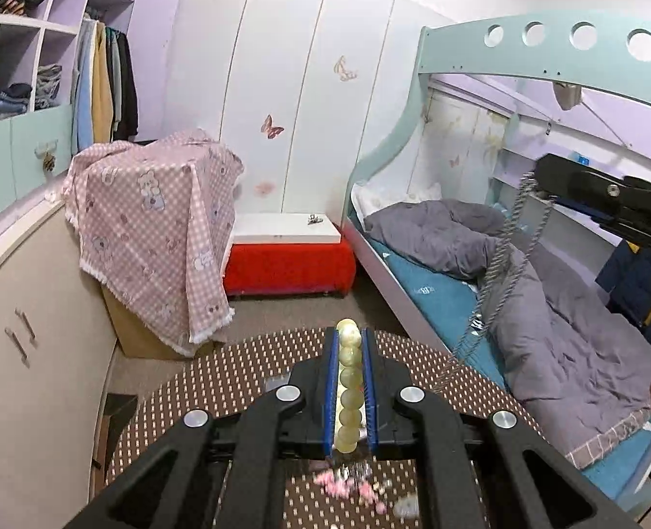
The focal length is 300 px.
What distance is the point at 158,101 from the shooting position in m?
1.169

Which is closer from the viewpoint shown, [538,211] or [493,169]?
[538,211]

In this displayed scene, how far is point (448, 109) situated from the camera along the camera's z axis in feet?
5.341

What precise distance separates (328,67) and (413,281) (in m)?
1.201

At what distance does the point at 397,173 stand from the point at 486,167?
766 millimetres

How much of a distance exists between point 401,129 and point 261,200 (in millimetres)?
932

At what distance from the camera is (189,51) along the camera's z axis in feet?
3.684

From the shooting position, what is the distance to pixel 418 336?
1.078 meters

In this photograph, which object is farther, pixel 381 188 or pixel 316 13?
pixel 381 188

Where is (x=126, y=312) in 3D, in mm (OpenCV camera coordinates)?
(-791, 189, 987)

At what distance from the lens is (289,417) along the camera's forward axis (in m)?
0.072

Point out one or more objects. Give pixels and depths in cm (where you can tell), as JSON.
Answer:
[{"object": "round dotted table", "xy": [232, 384], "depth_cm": 35.6}, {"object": "red bench", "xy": [285, 258], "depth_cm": 149.8}, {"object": "cabinet", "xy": [18, 350]}, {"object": "grey duvet", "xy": [517, 293]}, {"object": "pale green bead bracelet", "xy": [351, 395]}, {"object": "pink checked cloth", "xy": [154, 224], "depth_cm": 85.3}]

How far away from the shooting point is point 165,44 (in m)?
1.017

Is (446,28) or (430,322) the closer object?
(430,322)

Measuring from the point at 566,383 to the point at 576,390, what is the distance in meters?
0.039

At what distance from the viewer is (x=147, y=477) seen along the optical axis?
0.047 meters

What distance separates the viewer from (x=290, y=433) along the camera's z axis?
0.067 metres

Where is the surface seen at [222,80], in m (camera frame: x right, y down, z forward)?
(-0.548, -0.938, 1.270)
